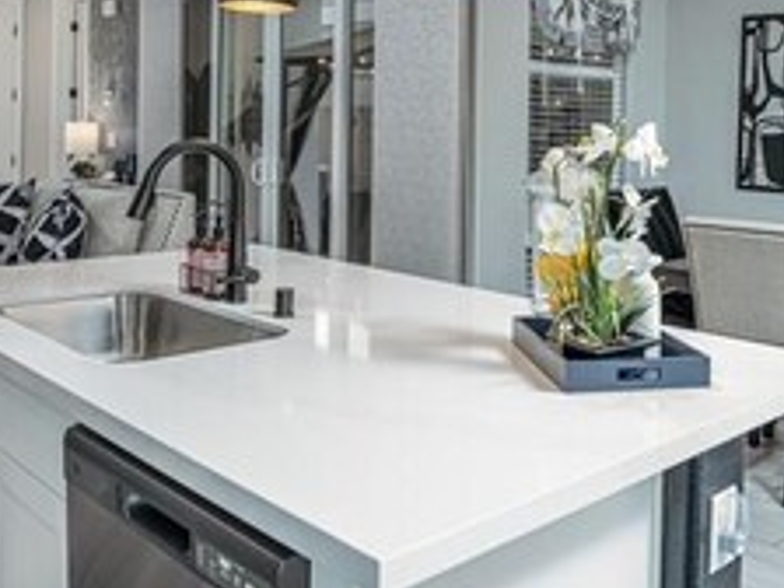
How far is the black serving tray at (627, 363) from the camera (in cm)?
149.6
